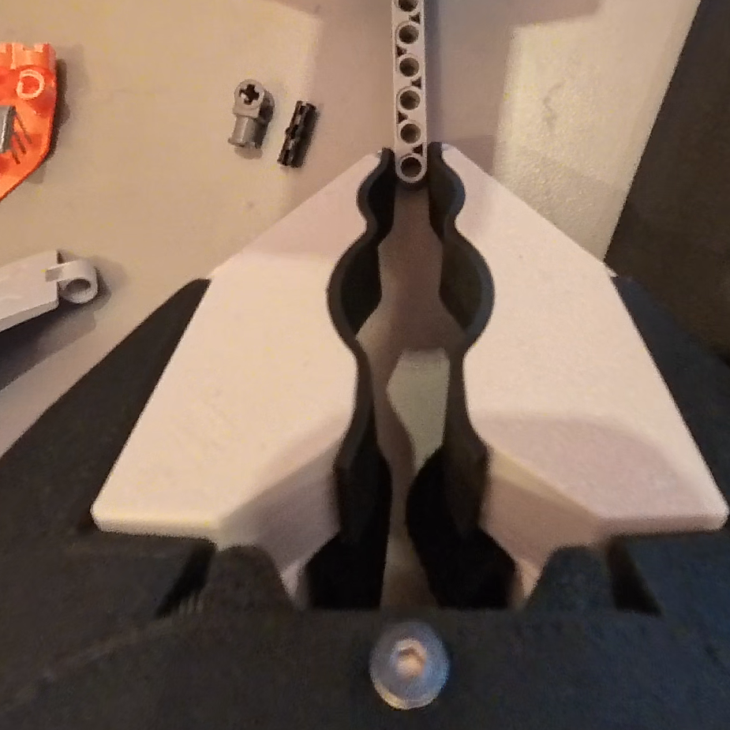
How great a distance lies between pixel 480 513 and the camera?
77 mm

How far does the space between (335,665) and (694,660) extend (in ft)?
0.091

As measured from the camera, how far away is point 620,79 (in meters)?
0.137

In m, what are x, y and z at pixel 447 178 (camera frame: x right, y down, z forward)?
(0.016, -0.036, 0.115)

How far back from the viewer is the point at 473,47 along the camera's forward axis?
14.1 cm

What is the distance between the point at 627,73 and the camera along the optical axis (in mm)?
136

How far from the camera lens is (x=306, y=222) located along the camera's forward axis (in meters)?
0.105

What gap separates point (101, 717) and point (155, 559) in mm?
15

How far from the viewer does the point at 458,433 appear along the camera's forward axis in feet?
0.255

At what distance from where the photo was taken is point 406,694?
0.199 feet

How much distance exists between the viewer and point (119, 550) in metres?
0.068

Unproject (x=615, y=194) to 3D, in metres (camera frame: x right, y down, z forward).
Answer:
(0.059, -0.041, 0.140)

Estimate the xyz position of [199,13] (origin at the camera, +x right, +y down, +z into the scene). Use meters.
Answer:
(-0.043, -0.091, 0.150)

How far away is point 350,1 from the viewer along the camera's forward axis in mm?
144
